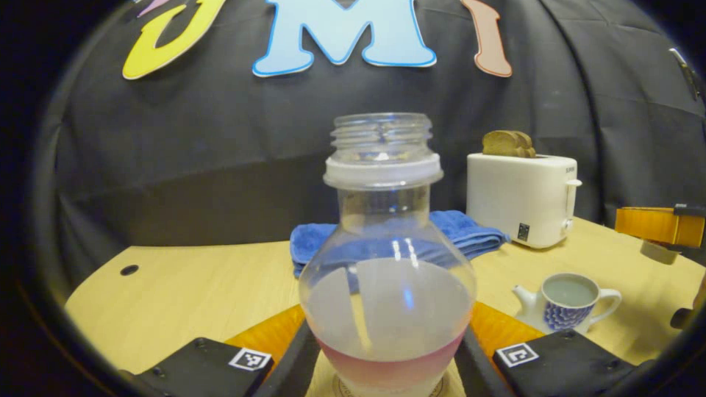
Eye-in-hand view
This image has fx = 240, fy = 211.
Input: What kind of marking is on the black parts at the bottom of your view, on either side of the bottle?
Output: Black-and-white square tags
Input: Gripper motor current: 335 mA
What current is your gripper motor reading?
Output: My gripper motor current is reading 335 mA.
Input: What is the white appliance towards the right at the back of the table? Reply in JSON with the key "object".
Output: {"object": "toaster"}
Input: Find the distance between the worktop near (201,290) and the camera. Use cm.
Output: about 29.6 cm
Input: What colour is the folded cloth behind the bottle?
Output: Blue
